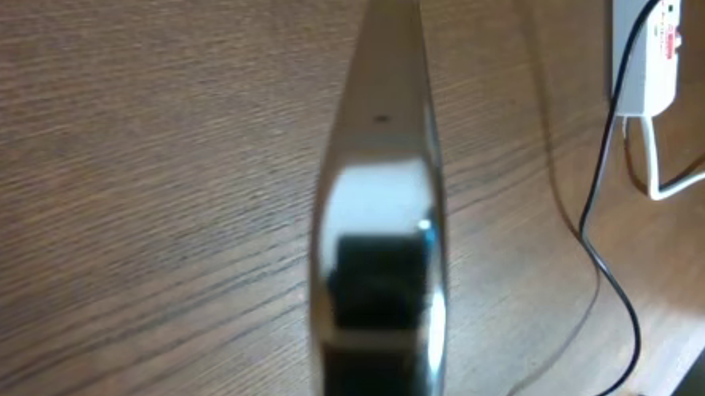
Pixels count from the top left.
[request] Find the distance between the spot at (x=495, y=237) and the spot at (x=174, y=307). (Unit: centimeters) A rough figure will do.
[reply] Just about 19 centimeters.
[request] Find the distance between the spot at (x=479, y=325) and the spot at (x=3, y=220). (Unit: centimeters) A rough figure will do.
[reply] Just about 25 centimeters.
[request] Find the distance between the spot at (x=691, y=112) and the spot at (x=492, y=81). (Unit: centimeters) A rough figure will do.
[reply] Just about 31 centimeters.
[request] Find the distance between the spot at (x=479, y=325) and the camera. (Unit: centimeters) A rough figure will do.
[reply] 31 centimeters.
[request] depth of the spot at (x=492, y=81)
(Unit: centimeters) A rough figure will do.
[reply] It's roughly 28 centimeters from the lens.
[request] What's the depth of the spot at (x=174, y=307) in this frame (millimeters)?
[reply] Estimated at 191 millimeters.
